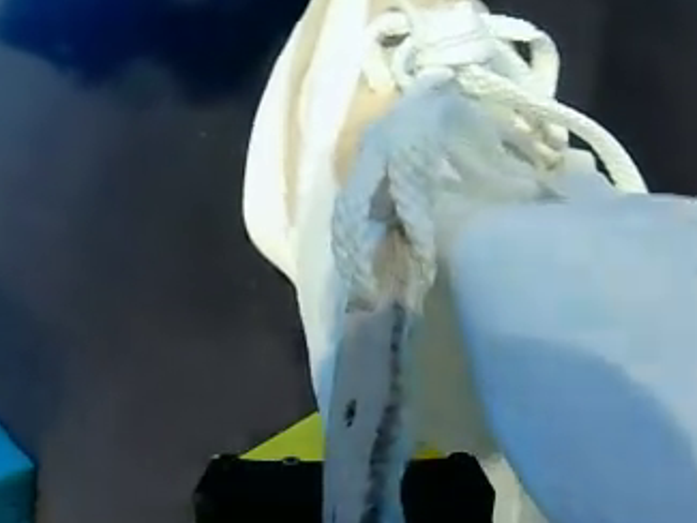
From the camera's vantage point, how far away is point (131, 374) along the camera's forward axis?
0.292m

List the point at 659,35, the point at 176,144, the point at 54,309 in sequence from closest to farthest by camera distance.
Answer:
the point at 659,35
the point at 176,144
the point at 54,309

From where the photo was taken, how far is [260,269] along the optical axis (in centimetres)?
26.7

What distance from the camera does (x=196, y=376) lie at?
277 mm

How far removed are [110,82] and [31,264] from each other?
0.566ft

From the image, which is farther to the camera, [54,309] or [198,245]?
[54,309]

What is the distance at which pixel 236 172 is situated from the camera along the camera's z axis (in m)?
0.275

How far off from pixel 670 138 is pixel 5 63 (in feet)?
2.018

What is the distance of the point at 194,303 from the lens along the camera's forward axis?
27.9 cm

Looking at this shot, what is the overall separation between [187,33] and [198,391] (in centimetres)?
25.6

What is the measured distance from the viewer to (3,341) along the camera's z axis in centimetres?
33.8

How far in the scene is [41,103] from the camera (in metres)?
0.337

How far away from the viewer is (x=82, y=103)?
31.9 centimetres

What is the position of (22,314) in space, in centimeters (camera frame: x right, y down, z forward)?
(-29.2, 5.1, 33.0)

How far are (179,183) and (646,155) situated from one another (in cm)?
29.2

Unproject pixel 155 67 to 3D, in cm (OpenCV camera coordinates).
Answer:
(-14.7, -14.5, 29.9)

